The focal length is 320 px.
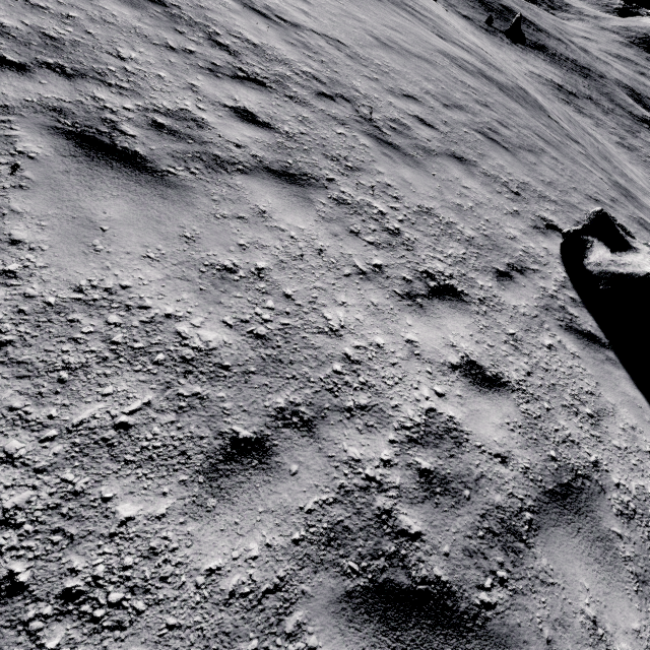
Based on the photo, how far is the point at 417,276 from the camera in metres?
3.67

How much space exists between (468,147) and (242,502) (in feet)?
25.4

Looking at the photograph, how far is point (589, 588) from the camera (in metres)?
2.33

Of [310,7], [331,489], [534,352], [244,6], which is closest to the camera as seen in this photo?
[331,489]

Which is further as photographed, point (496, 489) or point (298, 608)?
point (496, 489)

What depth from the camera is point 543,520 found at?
8.16 ft

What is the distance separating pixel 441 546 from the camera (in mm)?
2096

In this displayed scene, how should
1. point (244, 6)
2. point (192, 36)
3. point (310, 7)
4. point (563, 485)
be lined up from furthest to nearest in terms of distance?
1. point (310, 7)
2. point (244, 6)
3. point (192, 36)
4. point (563, 485)

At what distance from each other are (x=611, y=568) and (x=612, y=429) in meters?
1.47

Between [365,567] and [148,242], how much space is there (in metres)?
2.67

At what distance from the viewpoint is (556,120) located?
15.2 metres

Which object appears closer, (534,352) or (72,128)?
(72,128)

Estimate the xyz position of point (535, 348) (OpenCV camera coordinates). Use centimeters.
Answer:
(242, 27, 373)

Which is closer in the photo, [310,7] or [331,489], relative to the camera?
[331,489]

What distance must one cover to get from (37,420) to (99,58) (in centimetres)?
407

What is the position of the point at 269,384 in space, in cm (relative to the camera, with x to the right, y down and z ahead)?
(-38, 41, 225)

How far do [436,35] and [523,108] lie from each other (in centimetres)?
501

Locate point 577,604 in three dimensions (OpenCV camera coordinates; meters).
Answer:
(1.73, 1.92, 2.23)

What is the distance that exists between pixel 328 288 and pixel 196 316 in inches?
47.3

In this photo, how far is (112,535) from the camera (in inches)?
60.7

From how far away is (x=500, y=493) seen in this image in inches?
97.4

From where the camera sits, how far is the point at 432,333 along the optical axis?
3201 mm

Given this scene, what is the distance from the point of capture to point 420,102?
728 centimetres
